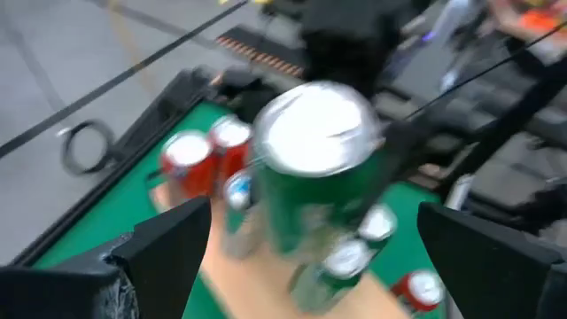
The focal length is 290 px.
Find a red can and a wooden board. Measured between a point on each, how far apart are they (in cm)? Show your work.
Red can: pixel (188, 159), depth ≈ 34.8 cm
Wooden board: pixel (246, 283), depth ≈ 38.3 cm
Offset across the image ≈ 17.9 cm
Depth offset = 38.3 - 34.8 = 3.5 cm
Total distance = √(offset across the image² + depth offset²) = √(17.9² + 3.5²) = 18.2 cm
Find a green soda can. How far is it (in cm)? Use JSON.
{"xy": [376, 229], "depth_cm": 33.6}
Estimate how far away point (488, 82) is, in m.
1.973
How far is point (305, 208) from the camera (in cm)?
14.2
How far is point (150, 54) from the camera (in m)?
2.390
